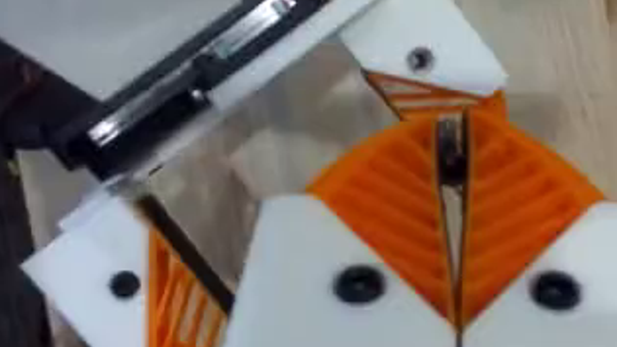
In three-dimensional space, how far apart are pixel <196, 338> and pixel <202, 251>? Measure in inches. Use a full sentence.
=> From pixel <196, 338> to pixel <202, 251> it is 6.6 inches.
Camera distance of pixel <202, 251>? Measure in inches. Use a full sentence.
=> The camera's distance to pixel <202, 251> comes out to 17.7 inches.
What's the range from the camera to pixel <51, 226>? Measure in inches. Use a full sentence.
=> In this image, the depth of pixel <51, 226> is roughly 18.1 inches.
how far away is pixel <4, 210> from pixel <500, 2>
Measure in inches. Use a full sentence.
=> distance from pixel <500, 2> to pixel <4, 210> is roughly 45.9 inches
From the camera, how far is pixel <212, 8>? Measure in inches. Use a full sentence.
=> The distance between the lens and pixel <212, 8> is 9.1 inches.
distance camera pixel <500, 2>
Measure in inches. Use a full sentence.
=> Along the camera's viewing axis, pixel <500, 2> is 16.4 inches out.
